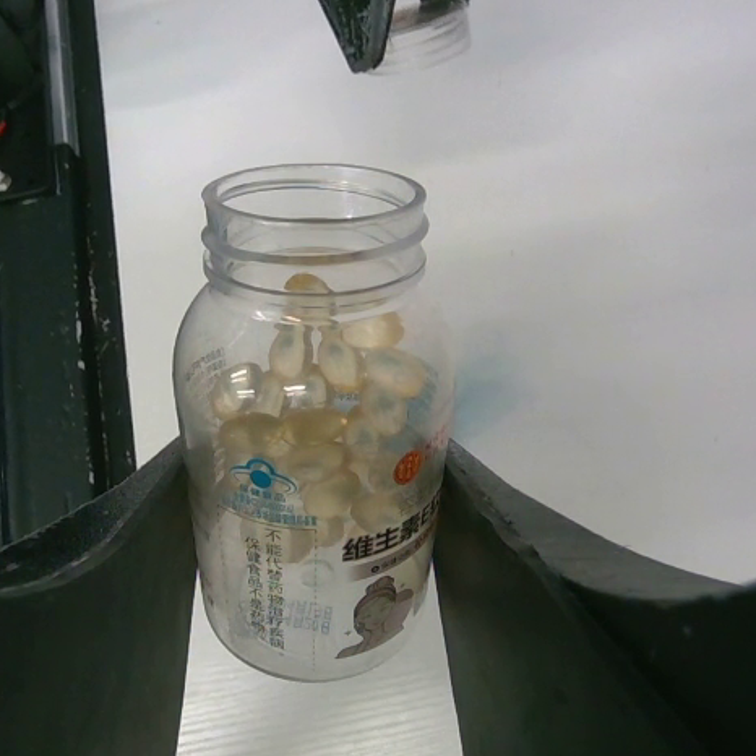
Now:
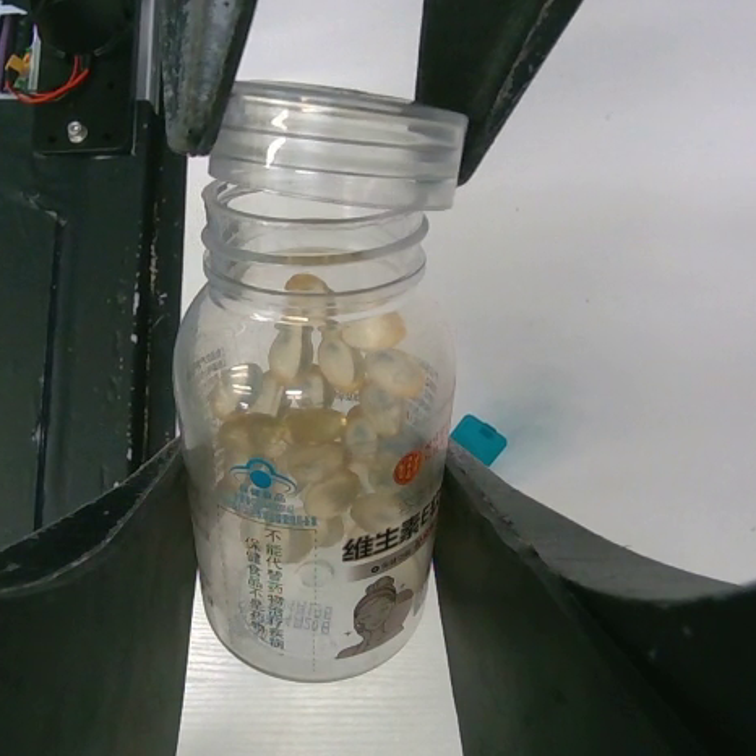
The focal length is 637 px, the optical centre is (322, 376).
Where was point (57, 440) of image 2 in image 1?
[17, 476]
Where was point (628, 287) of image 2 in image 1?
[548, 236]
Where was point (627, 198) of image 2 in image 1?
[531, 155]
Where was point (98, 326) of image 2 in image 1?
[44, 360]
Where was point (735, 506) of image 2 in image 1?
[692, 423]
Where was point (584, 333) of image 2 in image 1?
[515, 285]
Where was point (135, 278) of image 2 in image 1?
[75, 307]
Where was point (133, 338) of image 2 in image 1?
[81, 364]
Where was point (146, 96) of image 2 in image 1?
[64, 140]
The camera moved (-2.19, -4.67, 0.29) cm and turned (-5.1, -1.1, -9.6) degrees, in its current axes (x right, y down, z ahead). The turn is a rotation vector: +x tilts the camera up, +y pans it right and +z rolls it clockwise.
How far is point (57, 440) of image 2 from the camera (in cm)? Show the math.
Same point in image 1: (17, 476)
Lens distortion: small
With the camera's turn undone = (17, 476) rotated by (5.1, 1.1, 9.6) degrees = (26, 368)
Disparity in y = 368 - 440 = -72 px
Pixels from centre = 368 - 376 = -8 px
Depth = (focal length * move down - pixels from centre * move ahead) / disparity = (637 * (-4.67) - (-8) * 0.29) / (-72) = (-2974.79 - (-2.32)) / (-72) = -2972.47 / (-72) = 41.3 cm
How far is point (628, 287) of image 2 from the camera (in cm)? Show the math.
Same point in image 1: (548, 236)
Lens distortion: small
With the camera's turn undone = (548, 236) rotated by (5.1, 1.1, 9.6) degrees = (592, 217)
Disparity in y = 217 - 287 = -70 px
Pixels from centre = 217 - 376 = -159 px
Depth = (focal length * move down - pixels from centre * move ahead) / disparity = (637 * (-4.67) - (-159) * 0.29) / (-70) = (-2974.79 - (-46.11)) / (-70) = -2928.68 / (-70) = 41.8 cm
